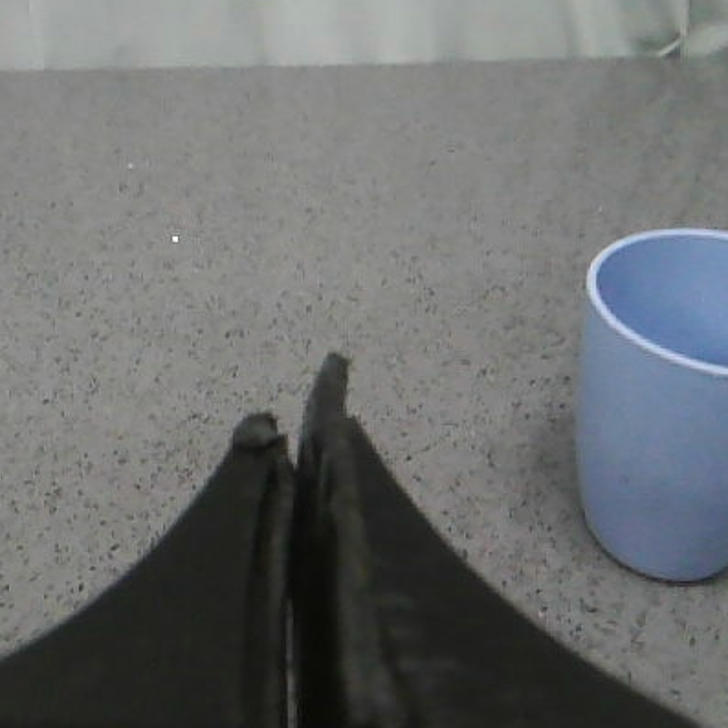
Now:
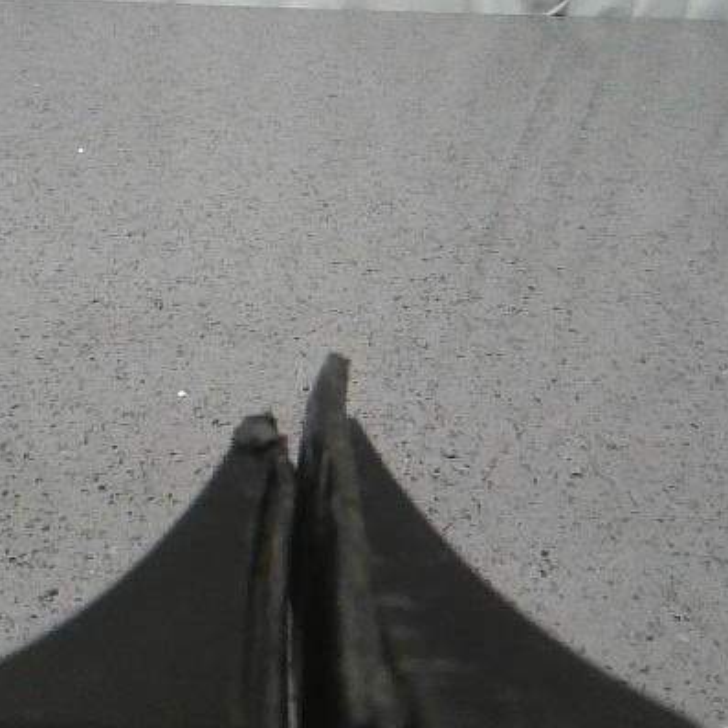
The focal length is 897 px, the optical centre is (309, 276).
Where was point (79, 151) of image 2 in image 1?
[174, 240]
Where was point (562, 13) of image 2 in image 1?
[675, 53]
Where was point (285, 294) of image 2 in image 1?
[393, 403]
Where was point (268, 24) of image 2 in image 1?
[361, 83]
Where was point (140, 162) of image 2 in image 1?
[235, 249]
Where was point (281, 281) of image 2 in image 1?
[388, 388]
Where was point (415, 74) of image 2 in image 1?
[519, 132]
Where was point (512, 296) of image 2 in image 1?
hidden
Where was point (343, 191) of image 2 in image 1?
[450, 276]
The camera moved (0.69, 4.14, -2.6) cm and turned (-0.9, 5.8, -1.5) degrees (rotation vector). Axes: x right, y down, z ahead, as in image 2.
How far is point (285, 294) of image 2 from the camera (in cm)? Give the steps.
Match in image 1: (393, 403)
Lens distortion: small
Corrected for the turn = (393, 403) rotated by (0.9, -5.8, 1.5) degrees = (299, 389)
Shift in y = 389 − 294 = 95 px
Pixels from centre = 389 − 276 = 113 px
Depth = (focal length × move down − pixels from centre × move ahead) / shift = (897 × 4.14 − 113 × (-2.6)) / 95 = (3713.58 − (-293.8)) / 95 = 4007.38 / 95 = 42.2 cm
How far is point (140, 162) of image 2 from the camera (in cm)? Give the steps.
Match in image 1: (235, 249)
Lens distortion: small
Corrected for the turn = (235, 249) rotated by (0.9, -5.8, 1.5) degrees = (143, 231)
Shift in y = 231 − 162 = 69 px
Pixels from centre = 231 − 276 = -45 px
Depth = (focal length × move down − pixels from centre × move ahead) / shift = (897 × 4.14 − (-45) × (-2.6)) / 69 = (3713.58 − 117) / 69 = 3596.58 / 69 = 52.1 cm
